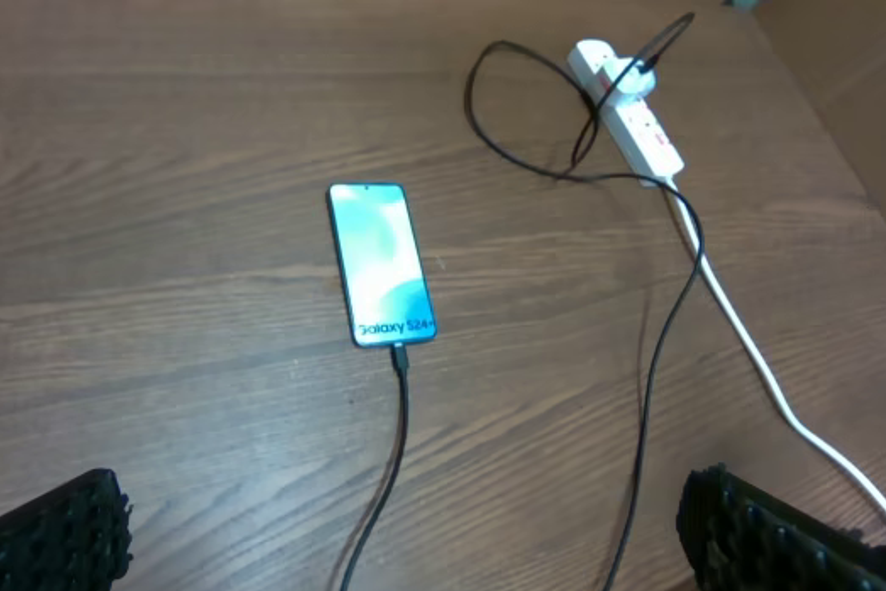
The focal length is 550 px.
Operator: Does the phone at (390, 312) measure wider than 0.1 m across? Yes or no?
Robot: No
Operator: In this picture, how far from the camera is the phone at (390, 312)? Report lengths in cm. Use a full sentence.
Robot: The phone at (390, 312) is at a depth of 47.8 cm.
